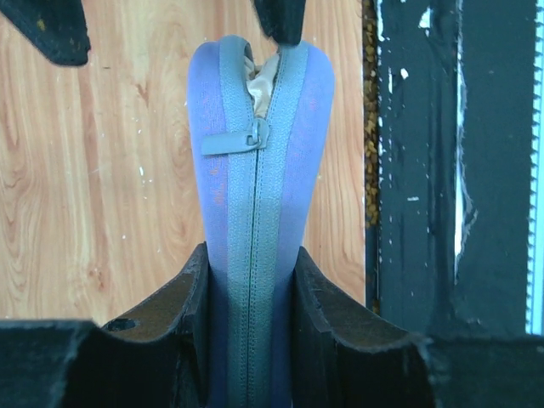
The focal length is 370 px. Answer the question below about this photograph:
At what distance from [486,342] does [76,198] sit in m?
0.406

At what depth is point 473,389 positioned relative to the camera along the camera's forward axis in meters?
0.031

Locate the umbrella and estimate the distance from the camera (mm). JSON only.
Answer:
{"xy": [261, 85], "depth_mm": 107}

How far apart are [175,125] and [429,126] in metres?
0.226

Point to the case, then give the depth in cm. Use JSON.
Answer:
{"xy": [307, 170], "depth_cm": 10.8}

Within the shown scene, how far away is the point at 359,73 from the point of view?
31.5 cm

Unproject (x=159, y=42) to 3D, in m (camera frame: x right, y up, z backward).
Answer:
(-0.106, 0.151, -0.340)

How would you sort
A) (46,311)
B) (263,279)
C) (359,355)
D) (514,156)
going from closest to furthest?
(359,355), (263,279), (514,156), (46,311)

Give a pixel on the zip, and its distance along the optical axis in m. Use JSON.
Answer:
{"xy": [257, 221], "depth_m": 0.103}

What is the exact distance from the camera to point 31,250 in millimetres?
388

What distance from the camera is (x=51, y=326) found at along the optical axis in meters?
0.033

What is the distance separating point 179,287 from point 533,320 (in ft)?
1.089

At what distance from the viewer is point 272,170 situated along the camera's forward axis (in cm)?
10.3

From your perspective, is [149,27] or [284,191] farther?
[149,27]

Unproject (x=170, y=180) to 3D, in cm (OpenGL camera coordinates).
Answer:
(-9.9, 2.3, -35.3)

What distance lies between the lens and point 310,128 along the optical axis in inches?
4.24

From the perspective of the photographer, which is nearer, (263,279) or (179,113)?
(263,279)

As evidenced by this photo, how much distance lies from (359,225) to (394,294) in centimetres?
6.8

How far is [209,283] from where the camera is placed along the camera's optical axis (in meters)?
0.107

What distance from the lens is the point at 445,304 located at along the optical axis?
0.320 meters
